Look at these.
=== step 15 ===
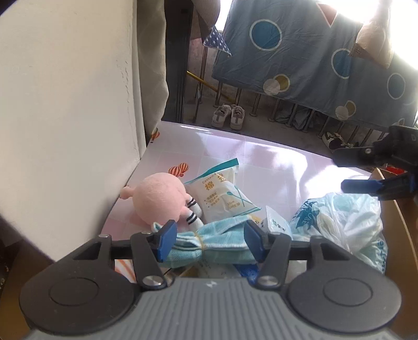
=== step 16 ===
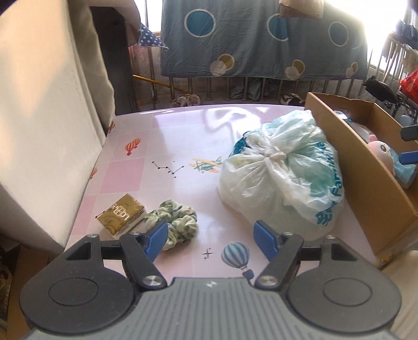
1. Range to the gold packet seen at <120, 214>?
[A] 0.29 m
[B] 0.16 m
A
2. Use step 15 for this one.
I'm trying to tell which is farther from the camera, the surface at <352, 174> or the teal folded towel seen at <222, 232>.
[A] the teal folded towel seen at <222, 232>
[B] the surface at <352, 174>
B
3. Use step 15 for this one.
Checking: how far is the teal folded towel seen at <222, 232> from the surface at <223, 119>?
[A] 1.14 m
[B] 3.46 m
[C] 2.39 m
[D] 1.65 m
A
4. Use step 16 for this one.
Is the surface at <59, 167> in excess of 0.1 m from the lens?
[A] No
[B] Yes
B
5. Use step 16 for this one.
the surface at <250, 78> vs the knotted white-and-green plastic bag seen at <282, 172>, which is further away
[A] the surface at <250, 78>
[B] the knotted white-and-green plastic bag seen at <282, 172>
A
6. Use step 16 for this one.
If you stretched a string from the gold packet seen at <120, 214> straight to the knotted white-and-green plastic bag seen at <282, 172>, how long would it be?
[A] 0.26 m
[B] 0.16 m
A
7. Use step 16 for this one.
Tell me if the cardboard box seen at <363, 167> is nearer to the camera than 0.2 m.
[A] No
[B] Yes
A
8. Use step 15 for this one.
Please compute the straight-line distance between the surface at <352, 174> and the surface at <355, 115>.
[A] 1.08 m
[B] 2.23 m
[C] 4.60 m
A
